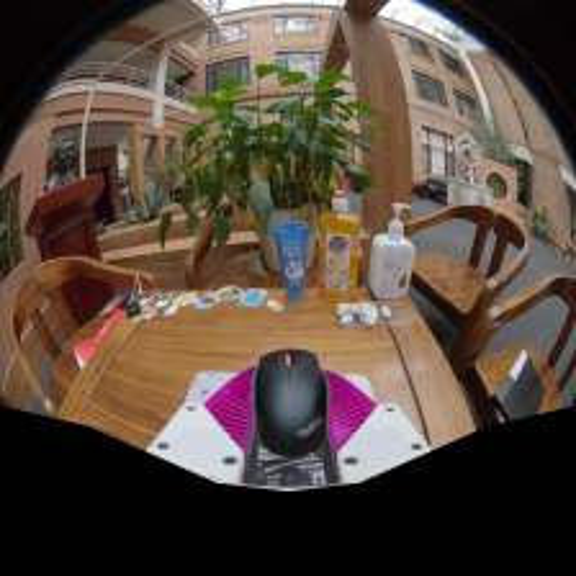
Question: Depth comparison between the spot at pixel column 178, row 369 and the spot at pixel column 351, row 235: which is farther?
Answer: The spot at pixel column 351, row 235.

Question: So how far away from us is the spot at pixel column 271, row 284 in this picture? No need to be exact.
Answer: 35 in.

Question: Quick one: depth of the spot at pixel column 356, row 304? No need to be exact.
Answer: 17 in.

